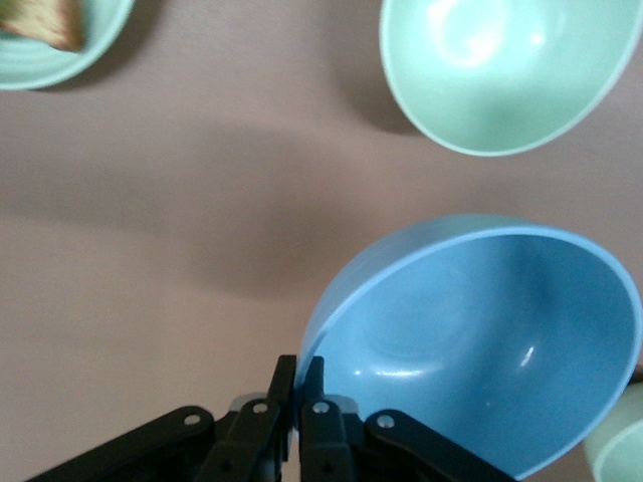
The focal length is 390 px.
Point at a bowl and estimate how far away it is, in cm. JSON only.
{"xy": [494, 77], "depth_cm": 24.8}
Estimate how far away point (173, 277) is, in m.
0.32
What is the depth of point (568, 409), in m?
0.17
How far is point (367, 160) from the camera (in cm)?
28.4
